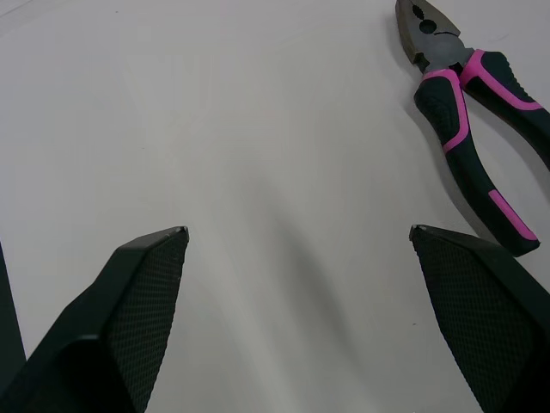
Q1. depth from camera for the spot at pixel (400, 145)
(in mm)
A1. Close to 178 mm.

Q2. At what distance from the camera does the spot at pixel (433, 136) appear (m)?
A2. The depth is 0.175 m.

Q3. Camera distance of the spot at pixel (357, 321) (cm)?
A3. 15.7 cm from the camera.

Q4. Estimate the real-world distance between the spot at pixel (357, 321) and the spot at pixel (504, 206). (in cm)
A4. Around 8.4 cm, point to point.

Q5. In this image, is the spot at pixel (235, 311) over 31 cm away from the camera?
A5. No

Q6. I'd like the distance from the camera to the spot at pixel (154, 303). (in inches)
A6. 2.9 in.

